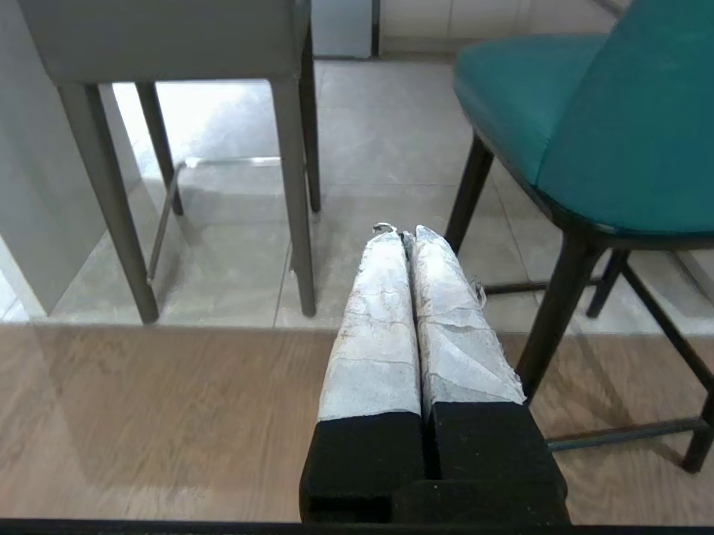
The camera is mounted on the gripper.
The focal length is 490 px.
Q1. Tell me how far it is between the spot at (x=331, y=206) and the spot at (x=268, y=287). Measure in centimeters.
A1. About 37.3 cm

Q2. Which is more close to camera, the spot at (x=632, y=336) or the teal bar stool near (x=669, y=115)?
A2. The teal bar stool near (x=669, y=115)

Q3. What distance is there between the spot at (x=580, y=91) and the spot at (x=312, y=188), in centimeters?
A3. About 100.5 cm

